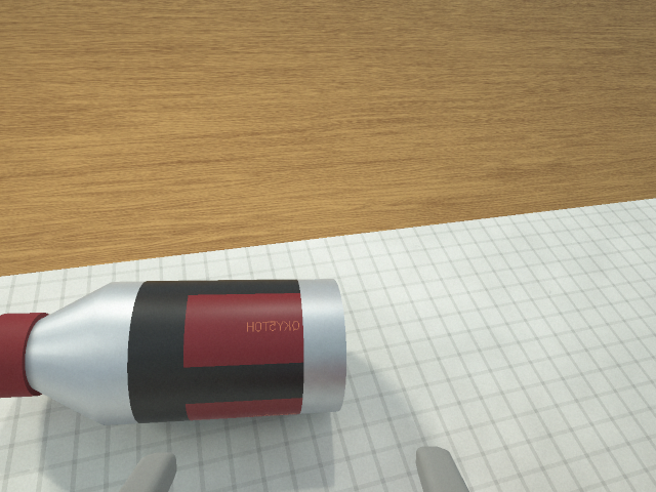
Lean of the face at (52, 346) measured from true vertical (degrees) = 53
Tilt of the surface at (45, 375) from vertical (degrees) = 30
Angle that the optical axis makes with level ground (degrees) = 47
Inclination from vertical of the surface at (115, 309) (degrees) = 88
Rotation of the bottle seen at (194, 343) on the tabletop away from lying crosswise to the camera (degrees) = 6
